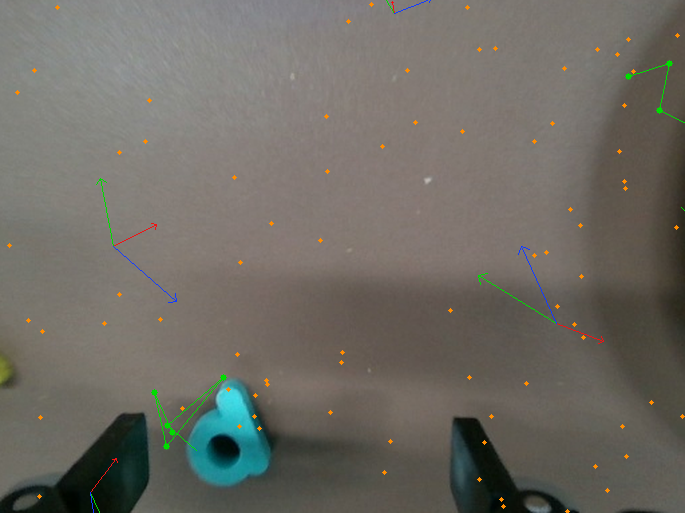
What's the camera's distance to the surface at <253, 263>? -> Roughly 0.171 m.
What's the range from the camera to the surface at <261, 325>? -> Roughly 0.174 m.
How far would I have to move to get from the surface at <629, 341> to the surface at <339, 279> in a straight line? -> Roughly 0.101 m.
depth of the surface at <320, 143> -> Roughly 0.166 m.
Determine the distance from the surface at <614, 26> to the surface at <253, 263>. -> Roughly 0.139 m.
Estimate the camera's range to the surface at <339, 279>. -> Roughly 0.172 m.
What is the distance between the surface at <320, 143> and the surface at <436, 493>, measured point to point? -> Roughly 0.128 m.
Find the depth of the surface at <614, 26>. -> Roughly 0.162 m.
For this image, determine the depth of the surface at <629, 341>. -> Roughly 0.176 m.
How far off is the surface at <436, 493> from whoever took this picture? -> Roughly 0.184 m.
